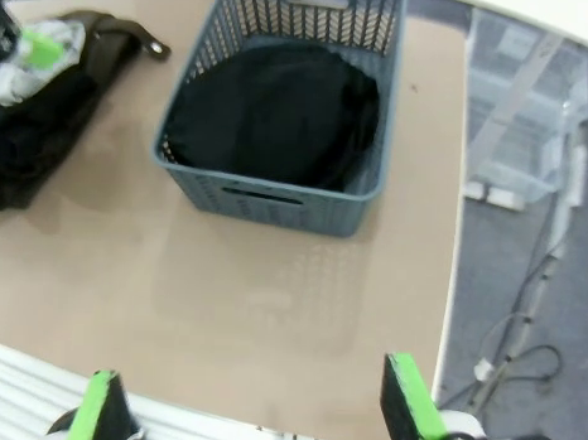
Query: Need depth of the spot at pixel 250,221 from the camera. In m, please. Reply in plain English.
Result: Roughly 0.527 meters from the viewpoint.
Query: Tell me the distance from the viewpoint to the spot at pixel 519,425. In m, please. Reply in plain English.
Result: About 1.220 meters.
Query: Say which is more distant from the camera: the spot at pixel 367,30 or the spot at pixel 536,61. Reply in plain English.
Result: Probably the spot at pixel 536,61.
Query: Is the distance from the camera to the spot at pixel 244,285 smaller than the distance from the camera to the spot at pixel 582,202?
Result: yes
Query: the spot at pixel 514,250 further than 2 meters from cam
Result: no
